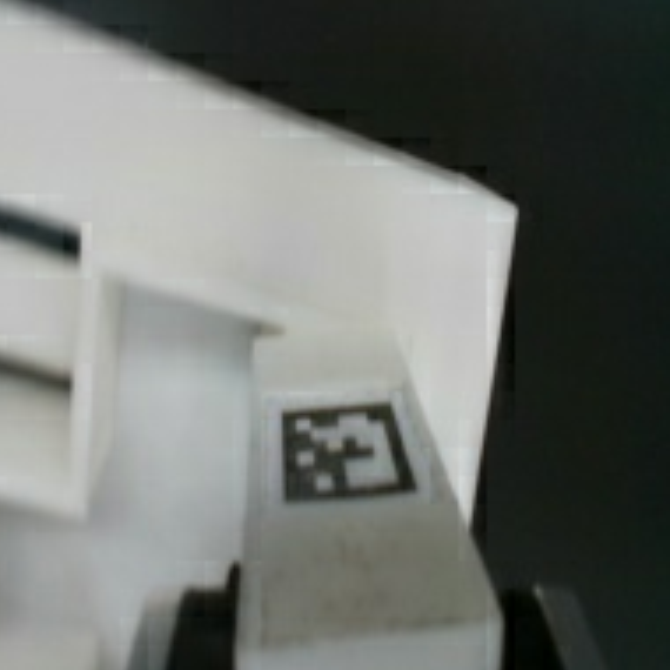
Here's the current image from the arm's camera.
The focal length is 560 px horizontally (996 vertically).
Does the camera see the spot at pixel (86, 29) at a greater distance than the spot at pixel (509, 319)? No
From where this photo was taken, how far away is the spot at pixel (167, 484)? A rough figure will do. 152 mm
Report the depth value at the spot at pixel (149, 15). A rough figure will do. 135 mm
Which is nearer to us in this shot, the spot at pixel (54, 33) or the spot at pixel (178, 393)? The spot at pixel (54, 33)
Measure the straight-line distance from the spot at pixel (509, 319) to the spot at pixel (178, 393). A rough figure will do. 93 mm
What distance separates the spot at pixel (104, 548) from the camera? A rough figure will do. 153 mm
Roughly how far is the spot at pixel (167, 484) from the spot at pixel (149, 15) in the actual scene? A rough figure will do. 69 mm
